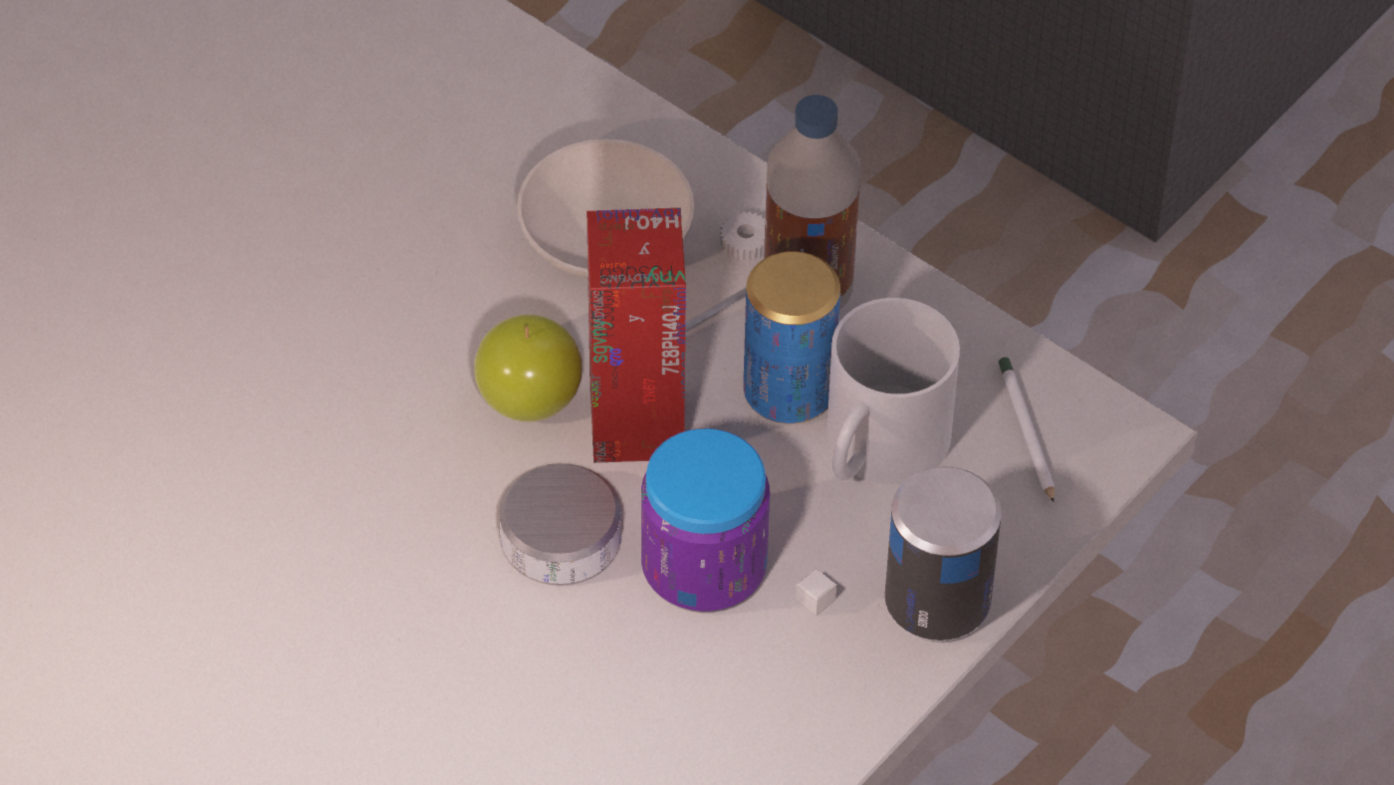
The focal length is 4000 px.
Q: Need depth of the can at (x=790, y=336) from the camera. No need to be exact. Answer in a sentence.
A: The can at (x=790, y=336) lies at roughly 9 feet from the camera.
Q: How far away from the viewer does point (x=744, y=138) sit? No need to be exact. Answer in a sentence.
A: The camera depth at point (x=744, y=138) is 13 feet.
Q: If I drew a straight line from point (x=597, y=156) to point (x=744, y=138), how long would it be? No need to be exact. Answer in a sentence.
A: The vector from point (x=597, y=156) to point (x=744, y=138) has a length of 4 feet.
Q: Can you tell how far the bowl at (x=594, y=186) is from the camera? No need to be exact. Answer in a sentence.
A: The depth of the bowl at (x=594, y=186) is 10 feet.
